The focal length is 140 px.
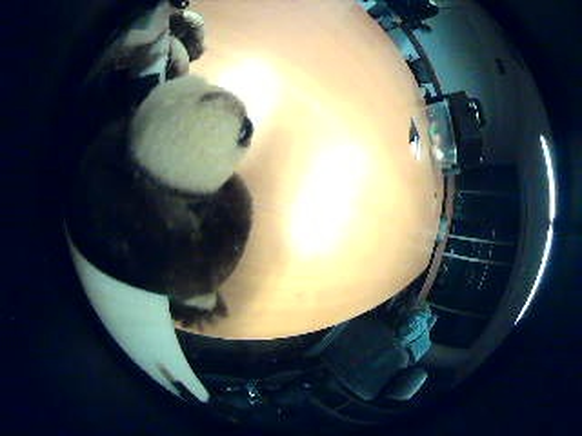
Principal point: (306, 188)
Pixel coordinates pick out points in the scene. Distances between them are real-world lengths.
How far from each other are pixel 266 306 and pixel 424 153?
89.4 centimetres

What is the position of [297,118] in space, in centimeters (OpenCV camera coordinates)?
(-1.2, -9.1, 17.8)

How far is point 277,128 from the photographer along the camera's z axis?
164 mm

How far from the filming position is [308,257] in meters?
0.198

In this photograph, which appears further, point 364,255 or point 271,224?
point 364,255

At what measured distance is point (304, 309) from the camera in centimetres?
20.0

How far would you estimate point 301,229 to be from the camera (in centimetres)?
18.9

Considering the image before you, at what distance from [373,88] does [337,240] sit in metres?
0.379

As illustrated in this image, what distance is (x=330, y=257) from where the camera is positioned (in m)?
0.223

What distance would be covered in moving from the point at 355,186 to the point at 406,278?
0.825 meters

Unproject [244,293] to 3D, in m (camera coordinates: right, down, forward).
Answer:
(-0.084, 0.149, 0.145)

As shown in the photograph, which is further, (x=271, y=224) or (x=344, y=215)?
(x=344, y=215)

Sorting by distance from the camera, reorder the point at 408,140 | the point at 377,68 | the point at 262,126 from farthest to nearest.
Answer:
1. the point at 408,140
2. the point at 377,68
3. the point at 262,126

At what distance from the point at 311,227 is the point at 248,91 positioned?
205mm

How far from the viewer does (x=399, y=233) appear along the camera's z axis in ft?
1.296

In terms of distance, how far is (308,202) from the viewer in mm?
193

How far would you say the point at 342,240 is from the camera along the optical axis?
237mm

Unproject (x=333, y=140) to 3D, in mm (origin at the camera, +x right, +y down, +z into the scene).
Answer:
(45, -72, 214)

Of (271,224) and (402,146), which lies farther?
(402,146)

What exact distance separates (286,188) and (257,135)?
0.074 metres

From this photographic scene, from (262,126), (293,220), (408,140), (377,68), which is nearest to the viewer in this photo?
(262,126)

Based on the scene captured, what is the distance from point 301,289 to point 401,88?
29.51 inches

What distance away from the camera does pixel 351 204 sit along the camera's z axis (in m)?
0.244
